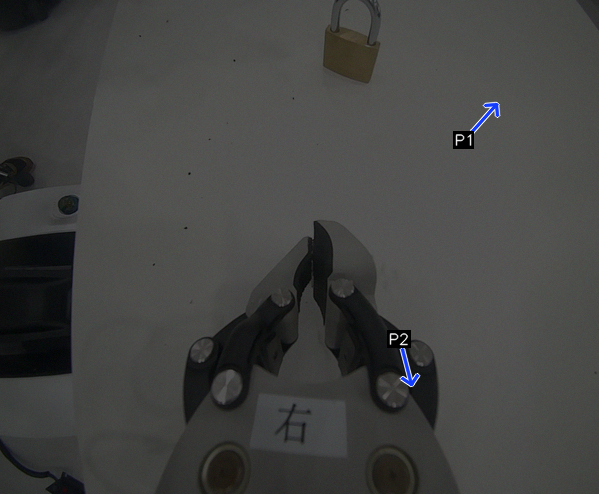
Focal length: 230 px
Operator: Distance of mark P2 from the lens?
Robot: 0.061m
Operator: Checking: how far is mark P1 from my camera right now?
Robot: 0.182m
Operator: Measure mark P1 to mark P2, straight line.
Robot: 0.239m
